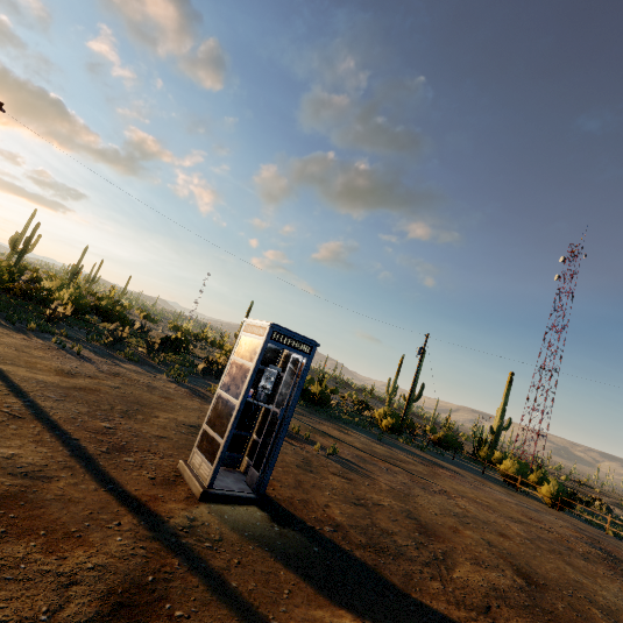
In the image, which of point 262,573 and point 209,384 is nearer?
point 262,573

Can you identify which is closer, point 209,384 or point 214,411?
point 214,411

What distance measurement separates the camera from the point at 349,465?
11522 millimetres

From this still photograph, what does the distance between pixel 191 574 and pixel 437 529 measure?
6.36 m

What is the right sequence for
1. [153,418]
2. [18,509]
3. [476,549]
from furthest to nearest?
1. [153,418]
2. [476,549]
3. [18,509]

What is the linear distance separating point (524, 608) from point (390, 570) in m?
2.25

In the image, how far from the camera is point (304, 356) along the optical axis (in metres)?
6.25

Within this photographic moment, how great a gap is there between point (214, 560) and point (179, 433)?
461cm

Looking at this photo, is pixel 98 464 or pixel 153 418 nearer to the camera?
pixel 98 464

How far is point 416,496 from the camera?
10398 millimetres

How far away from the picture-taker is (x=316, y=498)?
7.20 meters

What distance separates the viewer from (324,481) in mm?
8648

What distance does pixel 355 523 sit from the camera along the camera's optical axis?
258 inches

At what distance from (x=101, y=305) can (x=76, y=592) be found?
36.1 meters

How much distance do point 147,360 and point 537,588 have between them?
17251 mm

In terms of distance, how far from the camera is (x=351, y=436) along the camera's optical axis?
18765 mm

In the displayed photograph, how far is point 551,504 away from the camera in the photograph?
21326 millimetres

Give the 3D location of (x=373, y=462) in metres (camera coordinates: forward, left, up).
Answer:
(13.42, -2.28, -5.55)

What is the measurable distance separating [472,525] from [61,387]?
1038 centimetres

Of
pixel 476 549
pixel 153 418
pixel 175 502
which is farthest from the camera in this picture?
pixel 153 418

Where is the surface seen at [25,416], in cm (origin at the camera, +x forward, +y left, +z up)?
(620, 452, -169)

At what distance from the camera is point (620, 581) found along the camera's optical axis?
28.7 feet

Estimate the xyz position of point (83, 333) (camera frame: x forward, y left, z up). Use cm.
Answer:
(1944, 1139, -121)
